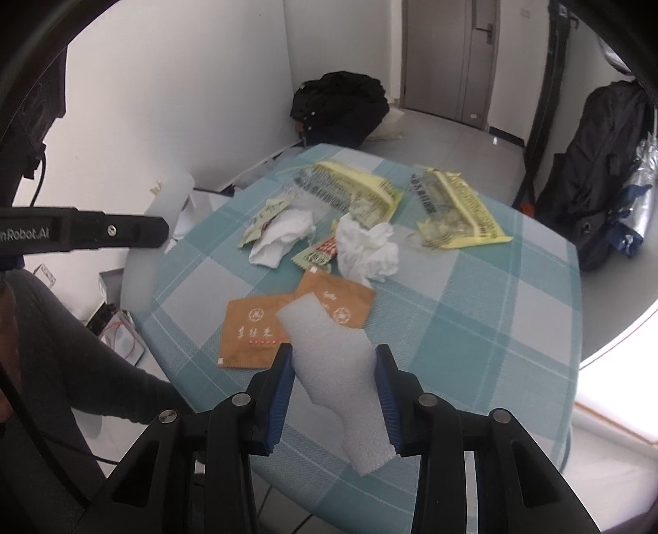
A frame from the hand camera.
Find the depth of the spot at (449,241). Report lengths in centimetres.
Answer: Roughly 22.8 cm.
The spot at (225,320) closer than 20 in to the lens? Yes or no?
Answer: Yes.
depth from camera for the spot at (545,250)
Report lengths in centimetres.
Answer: Roughly 22.6 cm.
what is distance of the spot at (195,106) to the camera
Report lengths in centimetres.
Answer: Roughly 65.9 cm.
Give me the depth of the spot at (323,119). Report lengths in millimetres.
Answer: Roughly 893 mm.
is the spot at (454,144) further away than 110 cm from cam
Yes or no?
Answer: Yes.
